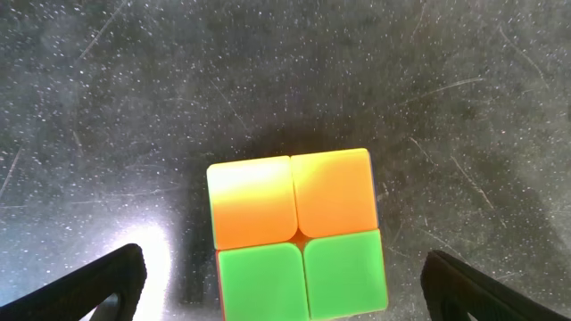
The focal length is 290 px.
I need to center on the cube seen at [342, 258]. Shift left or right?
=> Right.
